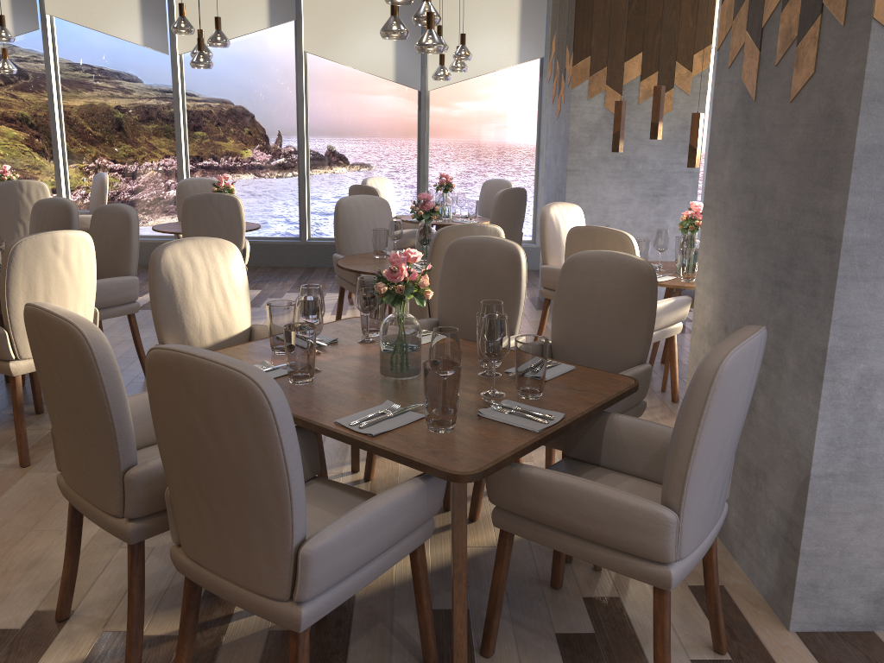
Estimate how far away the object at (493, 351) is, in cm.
228.1
